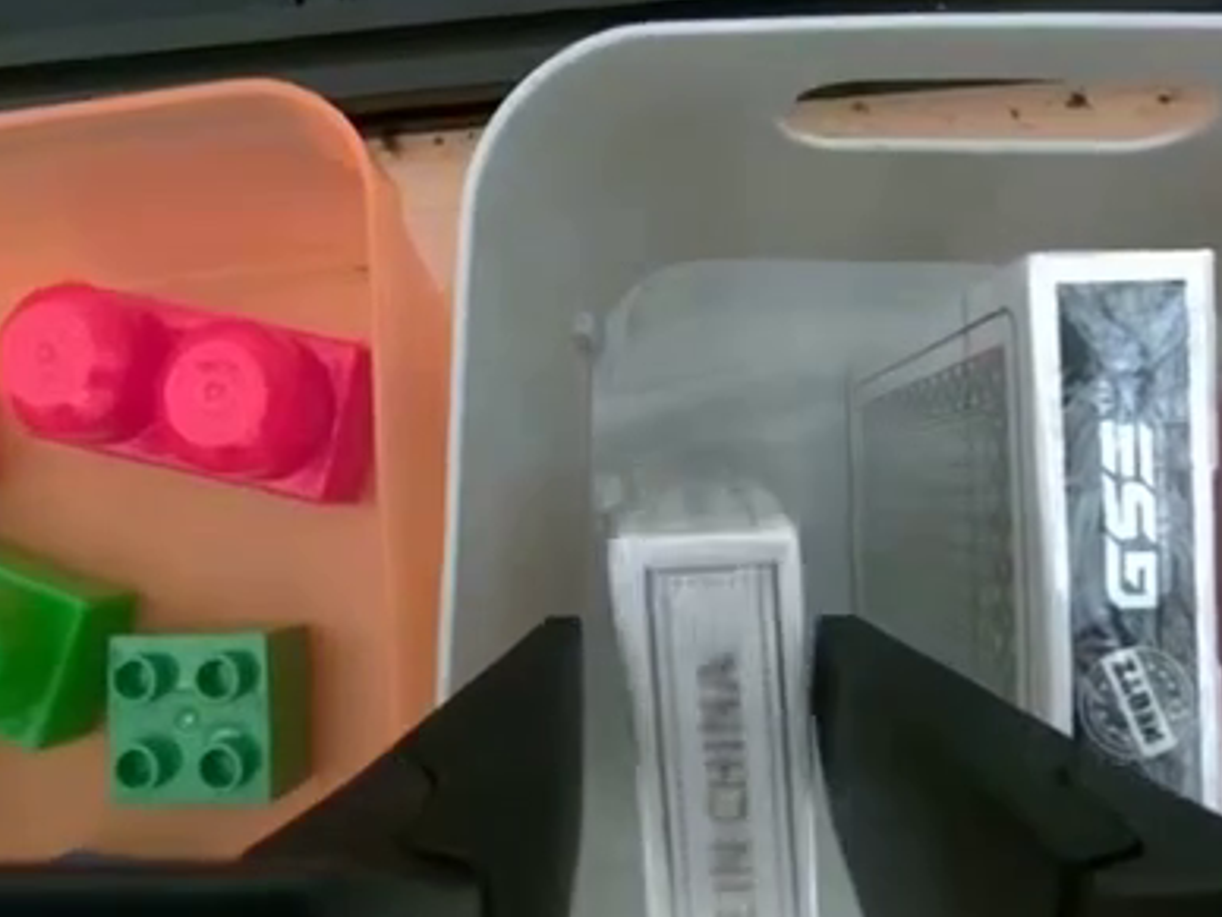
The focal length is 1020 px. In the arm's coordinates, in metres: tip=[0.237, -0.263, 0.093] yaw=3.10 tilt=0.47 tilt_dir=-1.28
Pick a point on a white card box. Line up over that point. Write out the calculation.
White card box: at (697, 701)
Where the gripper would land: (698, 653)
Offset right in the image ≈ 0.000 m
Offset up in the image ≈ -0.005 m
Image right, in the arm's axes = (cos(yaw), sin(yaw)) = (cos(3.10), sin(3.10)) = (-0.999, 0.042)
Image up, in the arm's axes = (-sin(yaw), cos(yaw)) = (-0.042, -0.999)
Move = offset right · image right + offset up · image up = 0.000 · (-0.999, 0.042) + (-0.005) · (-0.042, -0.999) = (0.000, 0.005) m
Goal = tip + move = (0.237, -0.263) + (0.000, 0.005) = (0.237, -0.258) m
Length of the move = √(0.000² + 0.005²) = 0.005 m
Lined up before moving (within 0.02 m)? 0.005 < 0.02, so yes
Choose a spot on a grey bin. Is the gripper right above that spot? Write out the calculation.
Grey bin: at (536, 288)
Where the gripper would land: (698, 653)
Offset right in the image ≈ -0.026 m
Offset up in the image ≈ 0.050 m
Image right, in the arm's axes = (cos(yaw), sin(yaw)) = (cos(3.10), sin(3.10)) = (-0.999, 0.042)
Image up, in the arm's axes = (-sin(yaw), cos(yaw)) = (-0.042, -0.999)
Move = offset right · image right + offset up · image up = -0.026 · (-0.999, 0.042) + 0.050 · (-0.042, -0.999) = (0.024, -0.051) m
Goal = tip + move = (0.237, -0.263) + (0.024, -0.051) = (0.261, -0.314) m
Length of the move = √(0.024² + (-0.051)²) = 0.056 m
Lined up (within 0.02 m)? 0.056 ≥ 0.02, so no
